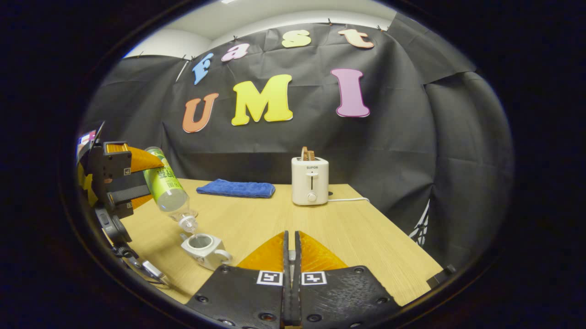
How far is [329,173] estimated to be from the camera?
2.305ft

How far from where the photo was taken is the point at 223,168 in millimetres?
749

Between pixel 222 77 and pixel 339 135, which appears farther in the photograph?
pixel 222 77

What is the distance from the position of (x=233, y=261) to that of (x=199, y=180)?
0.76 m

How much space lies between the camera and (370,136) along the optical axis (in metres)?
0.60

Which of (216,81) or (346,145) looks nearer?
(346,145)

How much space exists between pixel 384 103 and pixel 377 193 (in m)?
0.51

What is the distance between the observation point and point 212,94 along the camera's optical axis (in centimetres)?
71.7

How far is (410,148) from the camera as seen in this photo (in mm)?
530

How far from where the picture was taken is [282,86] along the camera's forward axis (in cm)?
64.5

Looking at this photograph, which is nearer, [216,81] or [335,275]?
[335,275]

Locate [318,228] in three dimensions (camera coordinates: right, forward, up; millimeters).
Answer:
(59, 327, -167)

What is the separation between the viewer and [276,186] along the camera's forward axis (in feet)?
2.29

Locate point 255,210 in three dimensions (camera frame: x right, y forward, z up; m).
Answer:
(-0.123, 0.434, -0.153)

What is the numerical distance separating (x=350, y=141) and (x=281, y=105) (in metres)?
0.39

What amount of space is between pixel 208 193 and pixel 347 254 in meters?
0.58

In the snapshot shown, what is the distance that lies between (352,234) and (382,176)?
18.18 inches

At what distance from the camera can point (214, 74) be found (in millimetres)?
706

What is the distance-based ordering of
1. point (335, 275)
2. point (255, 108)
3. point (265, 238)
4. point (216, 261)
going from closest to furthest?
point (335, 275) → point (216, 261) → point (265, 238) → point (255, 108)

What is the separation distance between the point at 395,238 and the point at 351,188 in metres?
0.43

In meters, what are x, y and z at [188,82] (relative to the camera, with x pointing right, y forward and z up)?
(-0.859, 0.740, 0.792)

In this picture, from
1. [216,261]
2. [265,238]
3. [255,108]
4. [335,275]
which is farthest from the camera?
[255,108]

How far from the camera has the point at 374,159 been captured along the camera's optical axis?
0.62 metres
